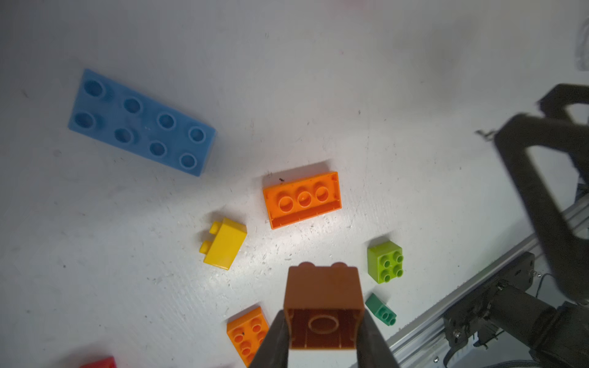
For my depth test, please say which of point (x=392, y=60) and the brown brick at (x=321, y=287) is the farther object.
Point (x=392, y=60).

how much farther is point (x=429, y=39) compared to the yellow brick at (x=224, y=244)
4.0 centimetres.

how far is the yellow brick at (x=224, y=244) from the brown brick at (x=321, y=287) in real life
9.9 centimetres.

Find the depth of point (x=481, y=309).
30.8 centimetres.

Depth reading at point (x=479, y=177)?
26.6 centimetres.

